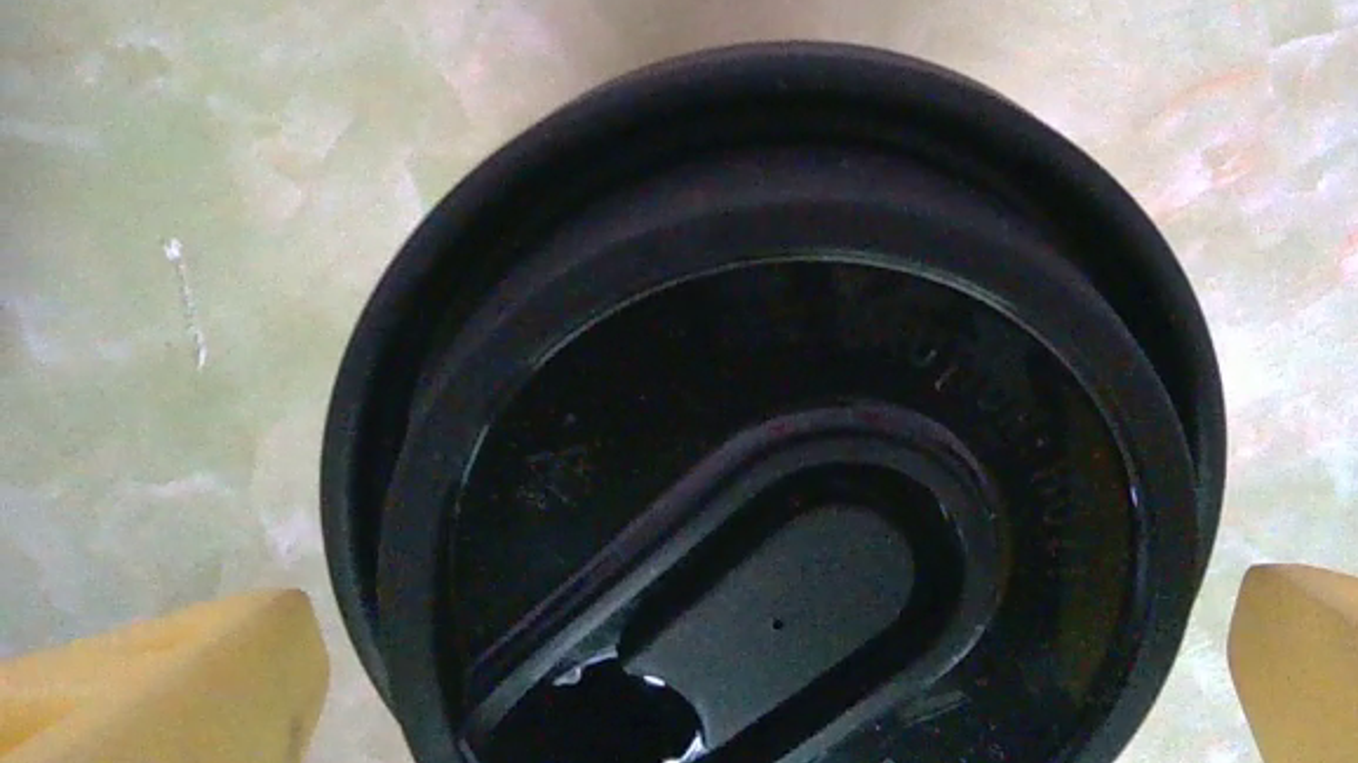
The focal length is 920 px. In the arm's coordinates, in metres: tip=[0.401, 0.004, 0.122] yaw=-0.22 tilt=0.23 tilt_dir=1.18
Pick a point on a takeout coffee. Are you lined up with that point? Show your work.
Takeout coffee: pixel (776, 475)
Spot straight below the gripper: (775, 622)
Offset right in the image ≈ 0.000 m
Offset up in the image ≈ 0.024 m
Image right, in the arm's axes = (cos(yaw), sin(yaw)) = (cos(-0.22), sin(-0.22)) = (0.976, -0.218)
Image up, in the arm's axes = (-sin(yaw), cos(yaw)) = (0.218, 0.976)
Move = offset right × image right + offset up × image up = 0.000 × (0.976, -0.218) + 0.024 × (0.218, 0.976) = (0.005, 0.023) m
Target = tip + move = (0.401, 0.004) + (0.005, 0.023) = (0.406, 0.027) m
Length of the move = √(0.005² + 0.023²) = 0.024 m
Lined up (within 0.02 m)? 0.024 ≥ 0.02, so no
